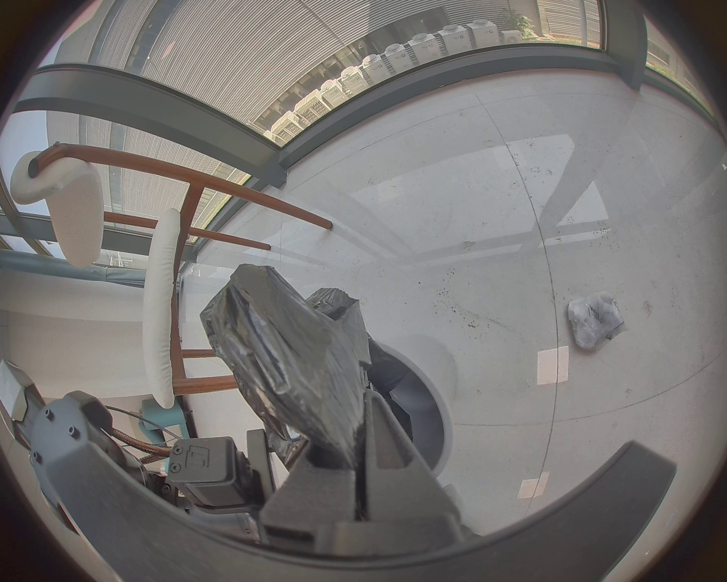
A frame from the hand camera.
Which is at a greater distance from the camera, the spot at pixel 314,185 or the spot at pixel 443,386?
the spot at pixel 314,185
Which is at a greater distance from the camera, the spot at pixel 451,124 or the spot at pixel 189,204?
the spot at pixel 451,124
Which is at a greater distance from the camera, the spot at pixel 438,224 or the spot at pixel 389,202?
the spot at pixel 389,202
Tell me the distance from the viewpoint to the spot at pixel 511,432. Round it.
about 29 cm
